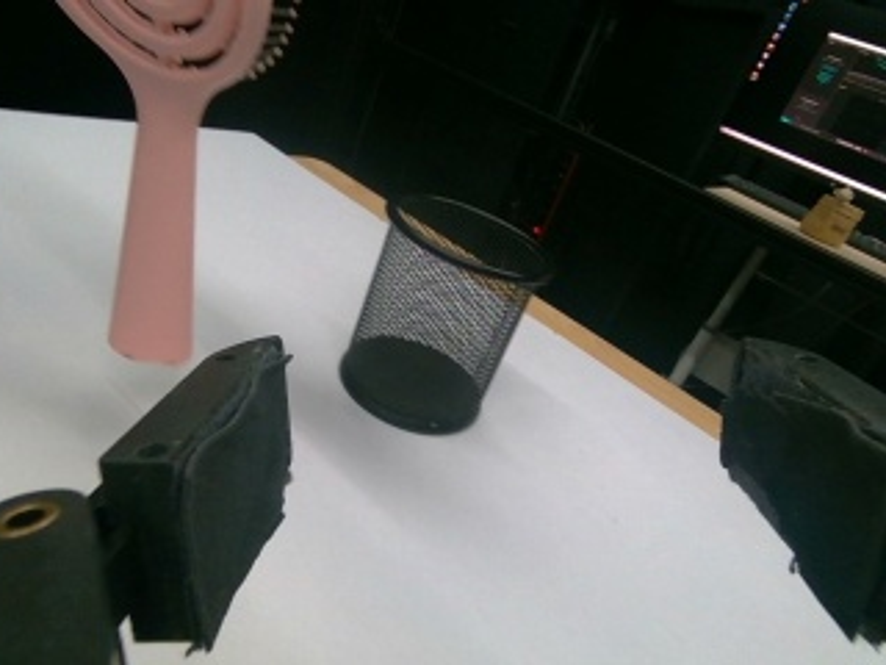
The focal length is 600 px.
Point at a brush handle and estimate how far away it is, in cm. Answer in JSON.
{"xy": [156, 259], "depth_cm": 21.0}
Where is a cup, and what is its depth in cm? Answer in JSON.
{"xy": [463, 270], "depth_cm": 26.6}
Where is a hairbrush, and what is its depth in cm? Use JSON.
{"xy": [186, 48], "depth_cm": 17.4}
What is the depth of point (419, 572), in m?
0.24
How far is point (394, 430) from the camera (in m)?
0.31
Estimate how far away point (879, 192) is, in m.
1.37
